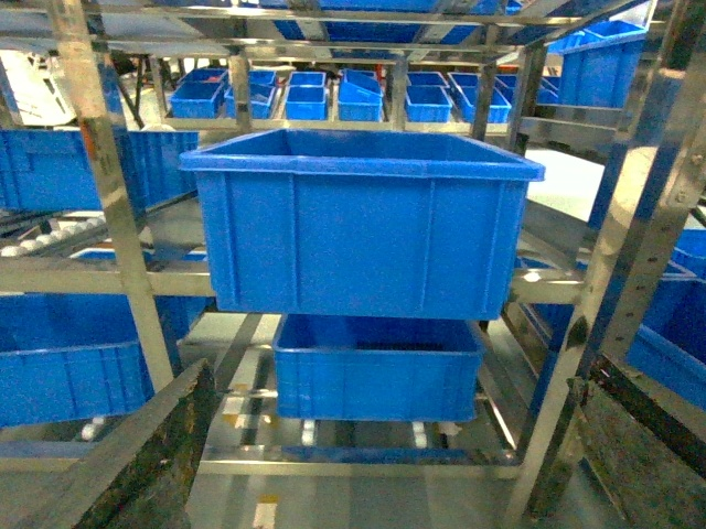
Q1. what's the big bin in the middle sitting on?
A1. a metal rack shelf

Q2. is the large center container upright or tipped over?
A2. It's upright.

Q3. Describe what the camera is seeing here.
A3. Blue plastic bins are stored on several levels of metal racking, with dark gripper fingers visible at the lower left and right edges.

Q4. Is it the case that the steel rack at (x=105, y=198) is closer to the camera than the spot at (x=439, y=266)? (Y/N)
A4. N

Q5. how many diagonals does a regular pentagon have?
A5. A regular pentagon has five diagonals.

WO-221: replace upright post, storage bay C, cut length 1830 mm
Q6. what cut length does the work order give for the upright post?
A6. The cut length is 1830 mm.

